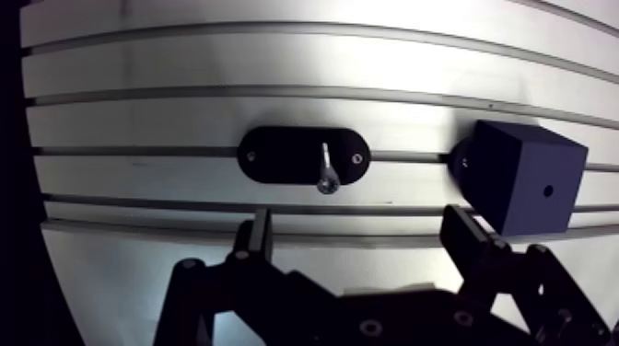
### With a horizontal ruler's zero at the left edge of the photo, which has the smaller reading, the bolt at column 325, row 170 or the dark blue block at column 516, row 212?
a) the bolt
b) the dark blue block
a

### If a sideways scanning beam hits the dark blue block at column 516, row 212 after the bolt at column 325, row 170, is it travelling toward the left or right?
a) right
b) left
a

